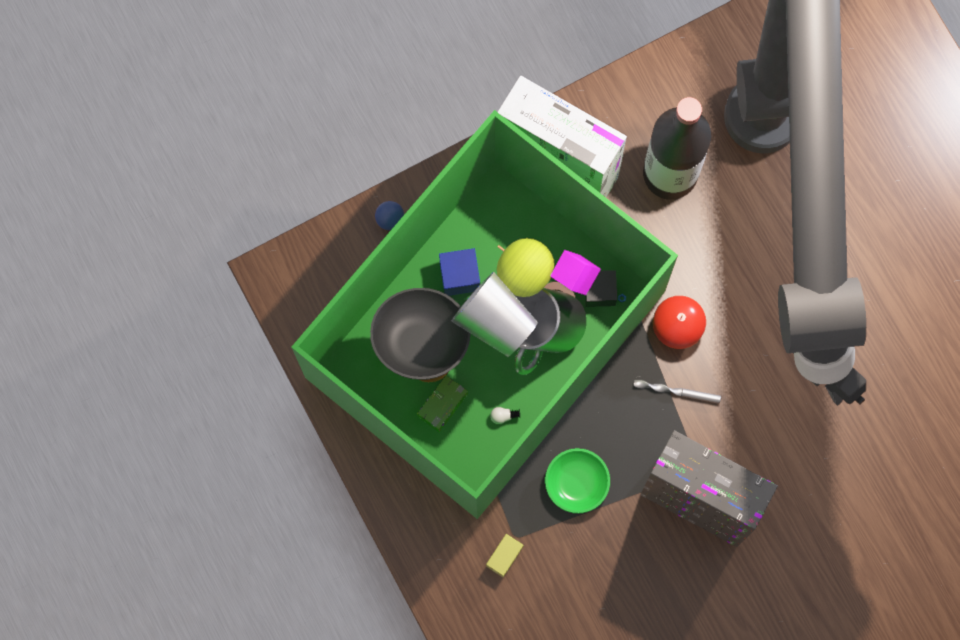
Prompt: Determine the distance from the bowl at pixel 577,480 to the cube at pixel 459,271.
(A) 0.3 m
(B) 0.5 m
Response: (A) 0.3 m

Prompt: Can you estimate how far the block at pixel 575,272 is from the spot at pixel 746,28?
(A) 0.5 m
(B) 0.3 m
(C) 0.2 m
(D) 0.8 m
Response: (A) 0.5 m

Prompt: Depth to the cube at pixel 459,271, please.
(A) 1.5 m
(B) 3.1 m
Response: (B) 3.1 m

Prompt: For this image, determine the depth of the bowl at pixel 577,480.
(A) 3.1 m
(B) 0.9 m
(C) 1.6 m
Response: (A) 3.1 m

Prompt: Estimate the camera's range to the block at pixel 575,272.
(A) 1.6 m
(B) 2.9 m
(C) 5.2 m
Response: (B) 2.9 m

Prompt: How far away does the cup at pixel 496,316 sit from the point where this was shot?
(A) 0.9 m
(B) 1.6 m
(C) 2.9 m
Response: (C) 2.9 m

